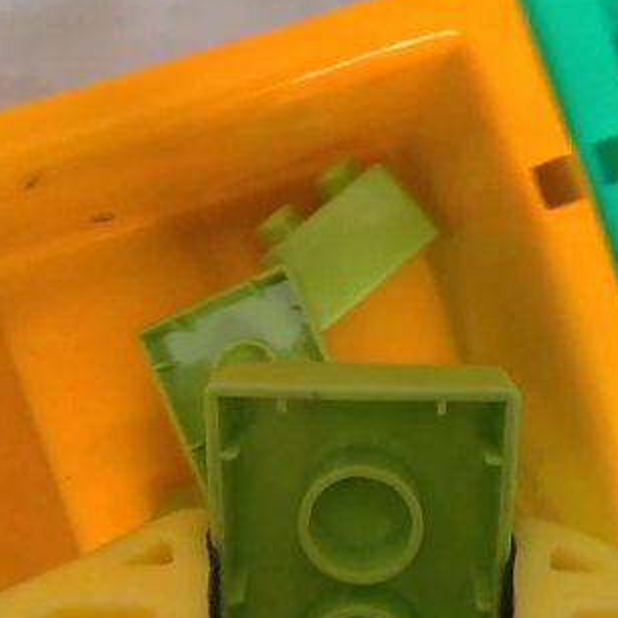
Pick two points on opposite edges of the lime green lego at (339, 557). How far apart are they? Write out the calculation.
Physical size ≈ 2.9 cm
Edge pixels: (219, 557), (507, 557)
Size in pixels = 507 - 219 = 288 px
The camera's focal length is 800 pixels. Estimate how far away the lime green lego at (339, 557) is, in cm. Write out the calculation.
Depth = focal length * physical size / size in pixels = 800 * 2.9 / 288 = 8.1 cm
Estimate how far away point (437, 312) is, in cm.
19.1
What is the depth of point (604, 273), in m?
0.120
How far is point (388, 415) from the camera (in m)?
0.079
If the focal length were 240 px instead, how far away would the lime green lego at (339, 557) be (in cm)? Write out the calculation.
Depth = focal length * physical size / size in pixels = 240 * 2.9 / 288 = 2.4 cm
